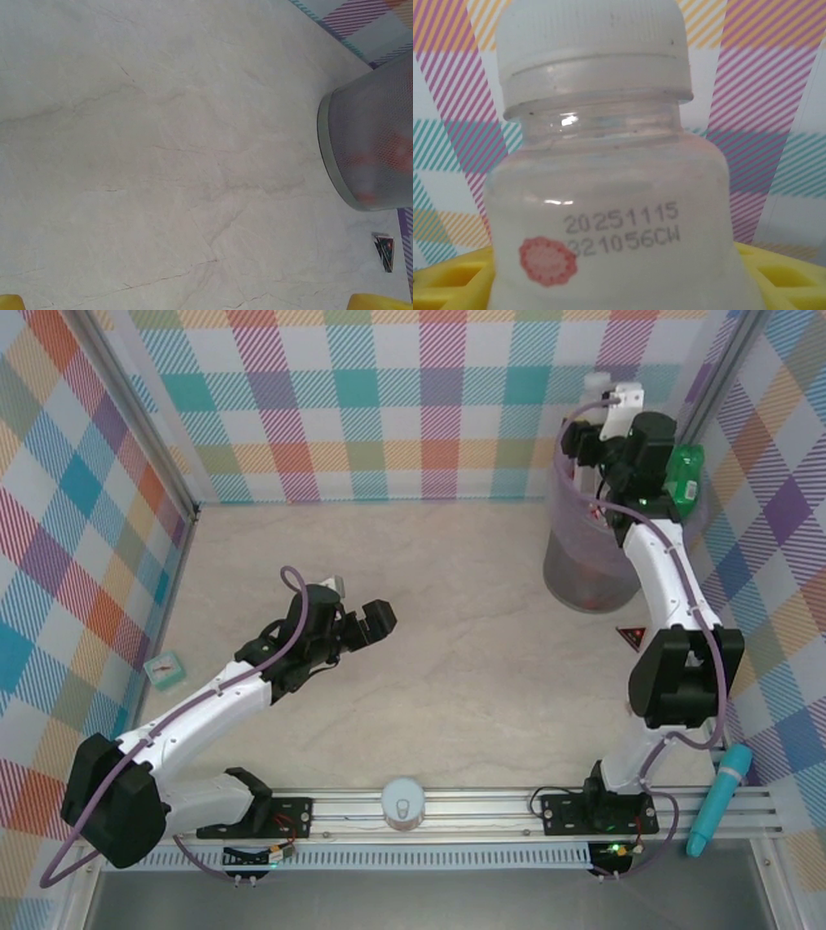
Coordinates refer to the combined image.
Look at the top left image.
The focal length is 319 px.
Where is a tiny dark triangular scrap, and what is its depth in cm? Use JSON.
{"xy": [384, 250], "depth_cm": 53.0}
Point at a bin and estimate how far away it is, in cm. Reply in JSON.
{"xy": [389, 134], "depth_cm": 41.6}
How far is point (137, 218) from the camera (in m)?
0.272
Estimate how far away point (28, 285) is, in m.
0.213
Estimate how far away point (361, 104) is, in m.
0.444
